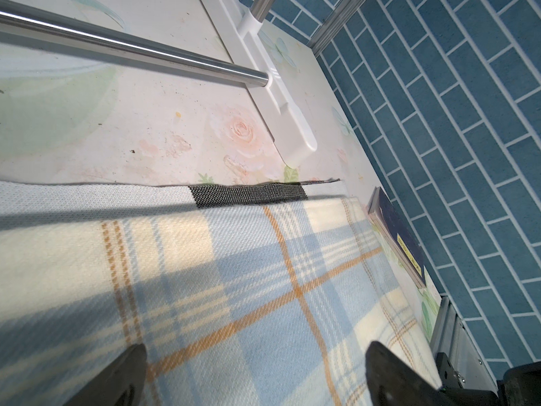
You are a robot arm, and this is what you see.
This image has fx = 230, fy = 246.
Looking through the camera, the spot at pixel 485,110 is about 524mm away.
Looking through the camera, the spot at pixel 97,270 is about 109mm away.
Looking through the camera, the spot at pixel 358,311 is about 261mm away.
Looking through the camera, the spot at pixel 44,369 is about 87mm away.
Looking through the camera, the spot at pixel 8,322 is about 83mm away.
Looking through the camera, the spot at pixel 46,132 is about 149mm away.
